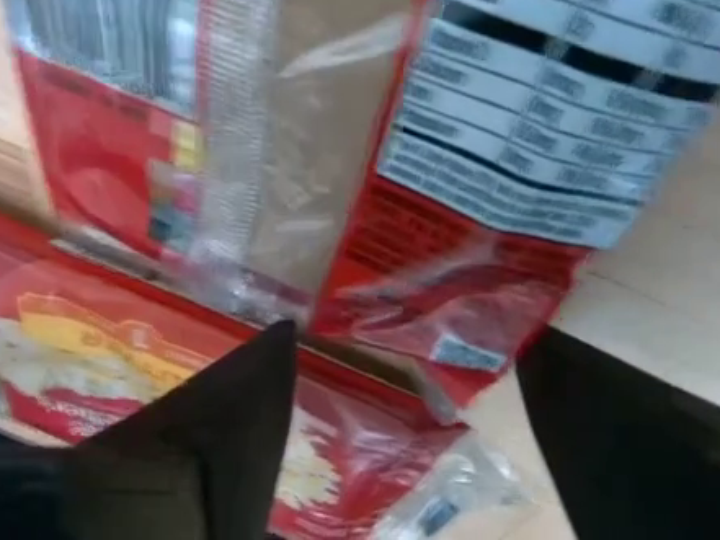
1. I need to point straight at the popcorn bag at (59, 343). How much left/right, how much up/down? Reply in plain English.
3.3 inches to the left and 0.5 inches down in the end effector's frame.
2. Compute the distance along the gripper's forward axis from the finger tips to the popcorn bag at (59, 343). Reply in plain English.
Approximately 0.8 inches.
